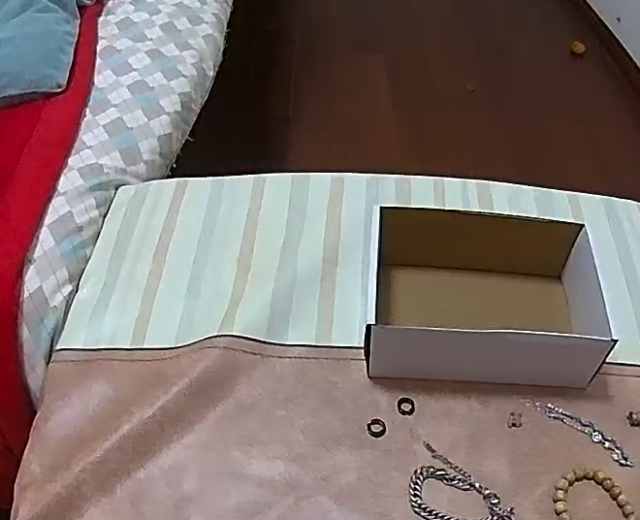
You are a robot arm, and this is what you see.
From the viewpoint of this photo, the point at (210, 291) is 52.4 centimeters away.
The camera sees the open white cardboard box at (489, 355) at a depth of 42.0 centimeters.
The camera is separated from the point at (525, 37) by 180.3 centimeters.
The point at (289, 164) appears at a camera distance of 136.0 centimeters.
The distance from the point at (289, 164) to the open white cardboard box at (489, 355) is 100.2 centimeters.
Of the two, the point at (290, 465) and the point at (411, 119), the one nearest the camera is the point at (290, 465).
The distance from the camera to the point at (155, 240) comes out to 57.3 centimeters.
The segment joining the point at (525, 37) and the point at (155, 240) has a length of 164.8 centimeters.
